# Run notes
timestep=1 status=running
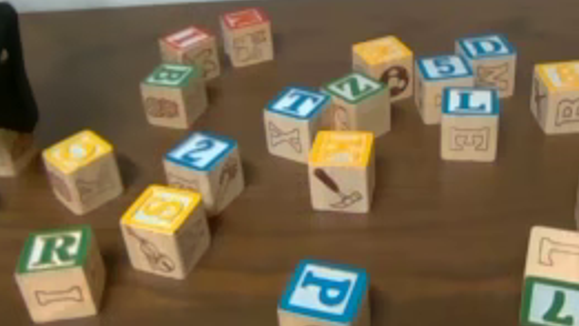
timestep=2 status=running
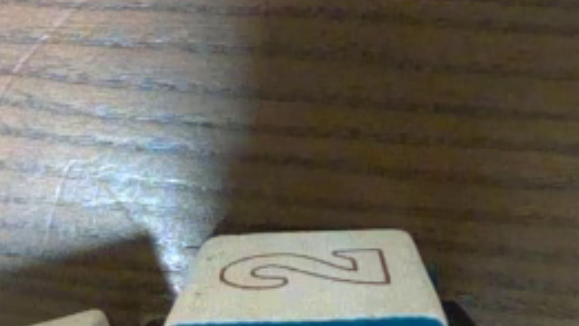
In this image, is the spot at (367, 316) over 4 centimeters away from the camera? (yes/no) Yes.
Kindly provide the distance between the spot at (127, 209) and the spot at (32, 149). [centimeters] 1.7 centimeters.
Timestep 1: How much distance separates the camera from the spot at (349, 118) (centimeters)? 40.6 centimeters.
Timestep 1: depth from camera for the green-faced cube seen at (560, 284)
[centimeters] 28.7 centimeters.
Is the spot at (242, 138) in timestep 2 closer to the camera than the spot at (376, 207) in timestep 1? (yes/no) Yes.
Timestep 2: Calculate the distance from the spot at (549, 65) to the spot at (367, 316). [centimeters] 4.5 centimeters.
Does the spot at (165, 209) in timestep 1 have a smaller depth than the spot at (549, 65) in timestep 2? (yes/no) No.
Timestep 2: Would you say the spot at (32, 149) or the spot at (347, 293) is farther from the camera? The spot at (32, 149).
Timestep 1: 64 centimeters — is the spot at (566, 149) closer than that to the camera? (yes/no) Yes.
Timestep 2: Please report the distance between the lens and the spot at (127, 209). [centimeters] 10.7 centimeters.
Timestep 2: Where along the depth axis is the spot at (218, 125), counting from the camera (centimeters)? 10.3 centimeters.
